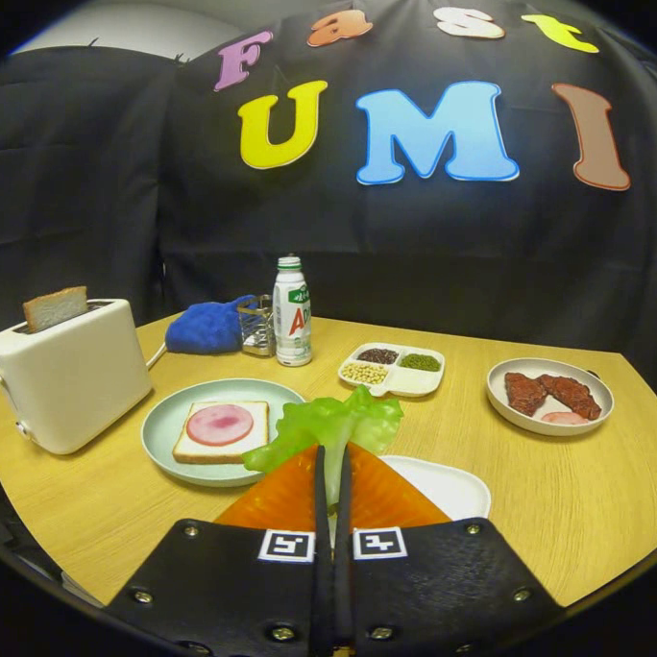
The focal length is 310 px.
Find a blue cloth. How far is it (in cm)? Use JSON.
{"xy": [206, 328], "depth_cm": 58.6}
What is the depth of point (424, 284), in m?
0.665
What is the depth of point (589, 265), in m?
0.480
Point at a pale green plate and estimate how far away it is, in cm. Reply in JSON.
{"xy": [173, 412], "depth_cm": 35.8}
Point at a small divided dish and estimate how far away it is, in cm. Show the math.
Location: (394, 369)
Edges: (342, 364), (442, 377)
Size in the image = √((442 - 342)² + (377 - 364)²) = 101 px
Real size ≈ 16.7 cm
Depth = focal length × real size / size in the image = 310 × 16.7 / 101 = 51.3 cm
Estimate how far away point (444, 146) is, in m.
0.532
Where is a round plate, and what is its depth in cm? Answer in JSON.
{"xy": [550, 396], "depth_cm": 37.1}
